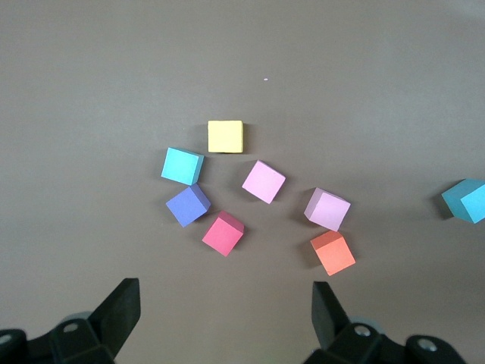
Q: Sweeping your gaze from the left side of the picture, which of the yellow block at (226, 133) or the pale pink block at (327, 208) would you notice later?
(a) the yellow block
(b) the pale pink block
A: b
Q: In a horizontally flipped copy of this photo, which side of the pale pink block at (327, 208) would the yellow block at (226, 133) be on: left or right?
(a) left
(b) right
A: b
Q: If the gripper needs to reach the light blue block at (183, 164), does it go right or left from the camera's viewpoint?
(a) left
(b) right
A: a
